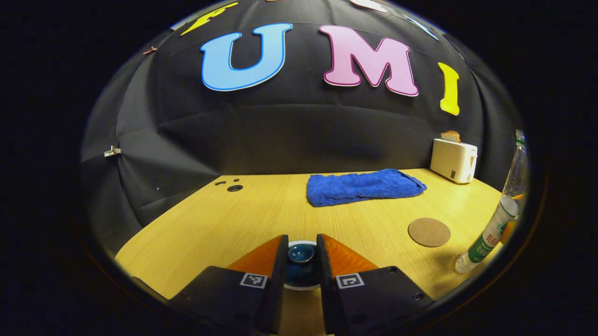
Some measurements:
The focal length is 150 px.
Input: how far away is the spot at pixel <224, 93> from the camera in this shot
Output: 383 millimeters
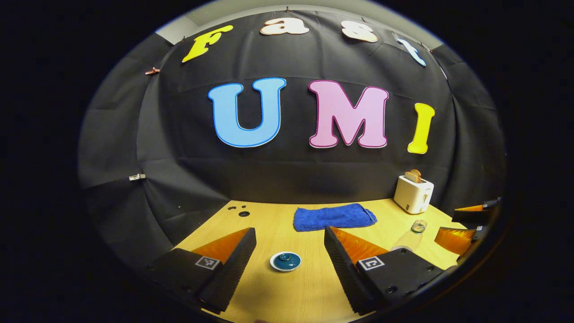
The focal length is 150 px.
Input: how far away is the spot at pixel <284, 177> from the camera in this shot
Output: 646 millimeters
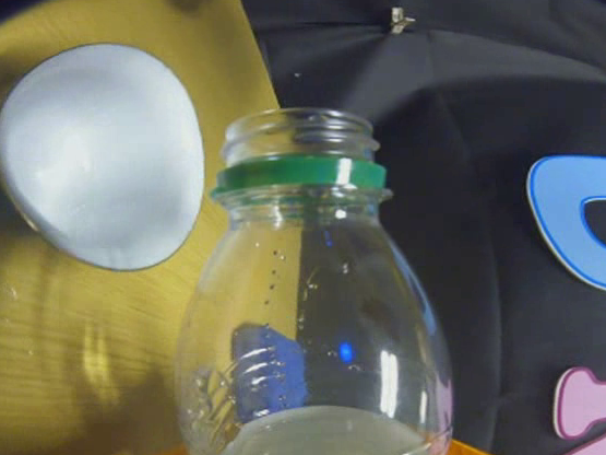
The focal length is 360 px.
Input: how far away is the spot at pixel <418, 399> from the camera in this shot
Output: 63 millimeters
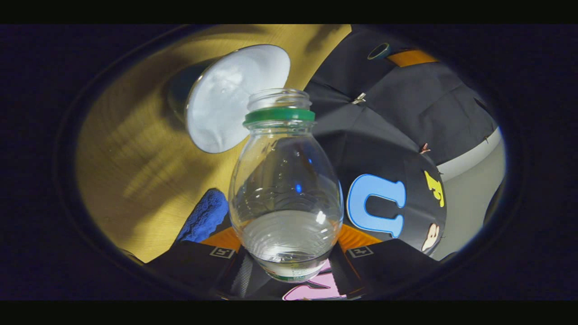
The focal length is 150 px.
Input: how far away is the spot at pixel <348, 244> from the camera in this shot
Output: 76 millimeters
